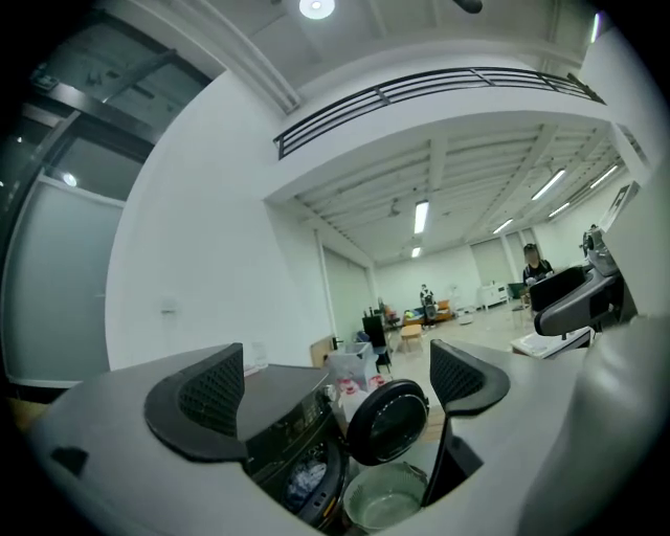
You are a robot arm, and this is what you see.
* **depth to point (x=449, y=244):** 5.45 m
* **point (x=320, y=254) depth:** 2.63 m
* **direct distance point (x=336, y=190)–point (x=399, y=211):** 0.99 m
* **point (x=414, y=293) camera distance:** 5.81 m
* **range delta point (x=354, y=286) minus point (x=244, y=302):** 3.26 m
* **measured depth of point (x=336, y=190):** 2.13 m
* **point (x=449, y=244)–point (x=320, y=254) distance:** 5.50 m
